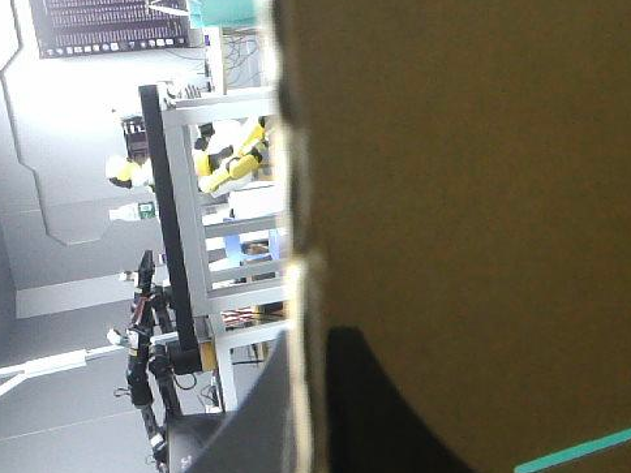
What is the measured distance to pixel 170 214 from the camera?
5.759ft

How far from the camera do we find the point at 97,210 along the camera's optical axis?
4614 mm

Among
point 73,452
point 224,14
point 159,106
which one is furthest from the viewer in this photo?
point 73,452

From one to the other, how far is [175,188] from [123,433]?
8.366 ft

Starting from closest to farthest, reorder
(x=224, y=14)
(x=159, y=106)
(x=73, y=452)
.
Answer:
(x=159, y=106) → (x=224, y=14) → (x=73, y=452)

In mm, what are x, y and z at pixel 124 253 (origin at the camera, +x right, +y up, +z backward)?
(-1400, -122, -4753)

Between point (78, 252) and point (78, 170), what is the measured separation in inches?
24.00

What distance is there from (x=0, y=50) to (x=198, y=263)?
321.6 centimetres

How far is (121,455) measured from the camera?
369.0 cm

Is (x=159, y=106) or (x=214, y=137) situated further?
(x=214, y=137)

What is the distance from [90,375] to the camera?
424.4 cm

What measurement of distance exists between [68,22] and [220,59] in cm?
153.9

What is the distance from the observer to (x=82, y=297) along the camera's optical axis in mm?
4774

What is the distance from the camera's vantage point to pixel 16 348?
4404 millimetres

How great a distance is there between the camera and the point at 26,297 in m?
4.697

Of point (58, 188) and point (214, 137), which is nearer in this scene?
point (214, 137)

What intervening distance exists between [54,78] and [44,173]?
2.158 ft

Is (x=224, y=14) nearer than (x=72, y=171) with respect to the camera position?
Yes

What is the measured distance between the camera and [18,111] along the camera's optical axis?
14.182 ft

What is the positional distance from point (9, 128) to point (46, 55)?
554mm

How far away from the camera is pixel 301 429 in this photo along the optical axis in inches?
3.37

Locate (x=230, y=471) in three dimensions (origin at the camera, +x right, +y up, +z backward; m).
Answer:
(-0.010, -0.026, -0.074)

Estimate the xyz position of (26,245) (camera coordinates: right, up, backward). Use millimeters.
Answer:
(-2043, -62, -4607)
